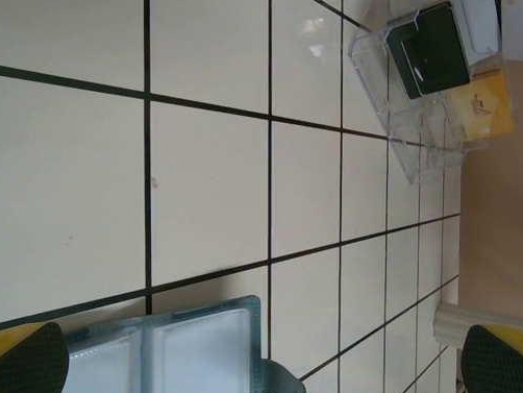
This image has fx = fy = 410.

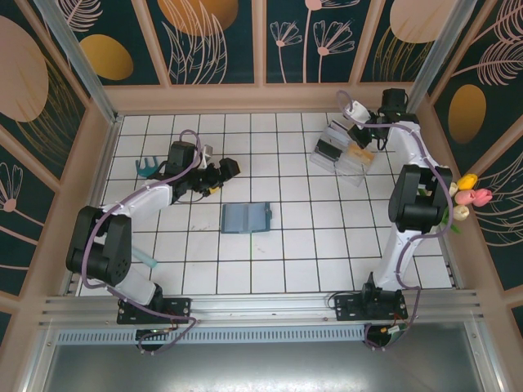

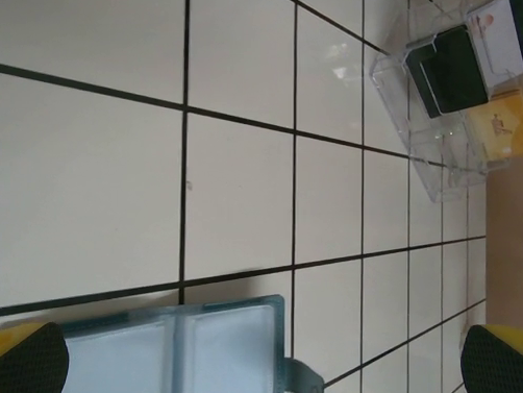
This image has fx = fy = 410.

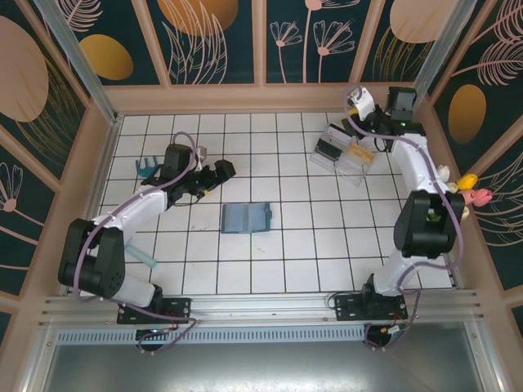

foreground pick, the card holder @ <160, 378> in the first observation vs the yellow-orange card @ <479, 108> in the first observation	card holder
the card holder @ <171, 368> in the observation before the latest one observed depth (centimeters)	21.1
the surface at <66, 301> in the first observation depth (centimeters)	17.9
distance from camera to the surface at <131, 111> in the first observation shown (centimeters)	20.1
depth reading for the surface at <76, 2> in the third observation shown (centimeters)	18.9
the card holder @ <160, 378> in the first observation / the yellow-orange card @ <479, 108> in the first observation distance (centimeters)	40.6
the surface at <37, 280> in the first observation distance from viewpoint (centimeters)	17.0
